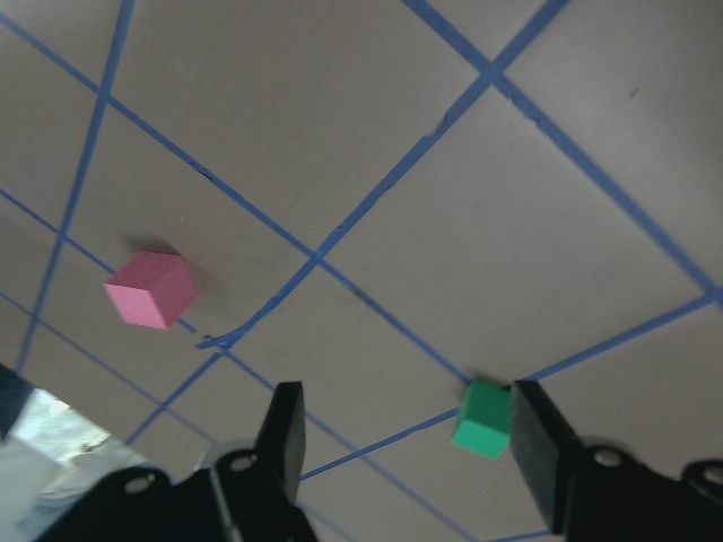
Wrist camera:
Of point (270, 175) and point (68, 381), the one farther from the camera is point (68, 381).
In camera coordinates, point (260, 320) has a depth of 0.594m.
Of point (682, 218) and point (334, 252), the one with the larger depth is point (334, 252).
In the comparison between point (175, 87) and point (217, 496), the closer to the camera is point (217, 496).
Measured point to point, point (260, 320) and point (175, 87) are 0.266m apart.
